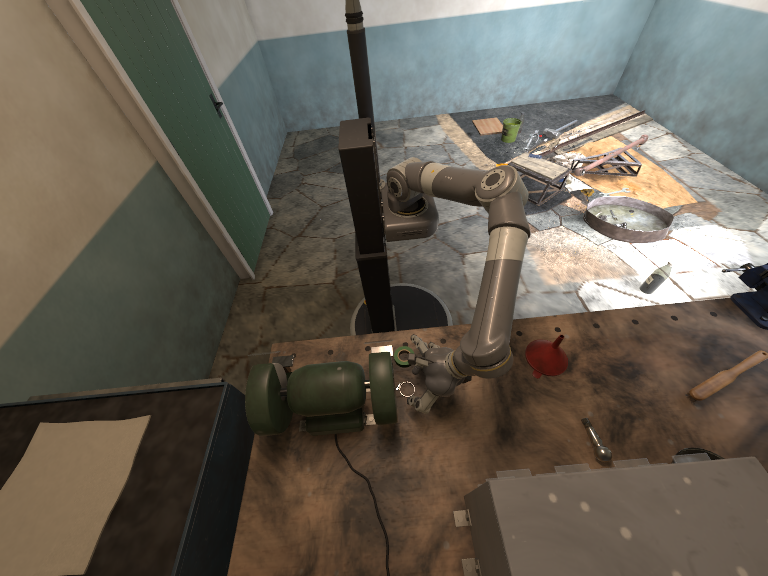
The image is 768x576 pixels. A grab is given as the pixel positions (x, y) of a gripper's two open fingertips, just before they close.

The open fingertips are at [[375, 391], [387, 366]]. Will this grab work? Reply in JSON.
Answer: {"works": false, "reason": "too_narrow"}

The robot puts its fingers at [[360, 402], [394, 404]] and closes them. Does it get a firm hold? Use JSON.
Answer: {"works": false, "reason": "off_balance"}

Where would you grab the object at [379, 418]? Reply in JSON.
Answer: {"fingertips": [[366, 385], [397, 382]]}

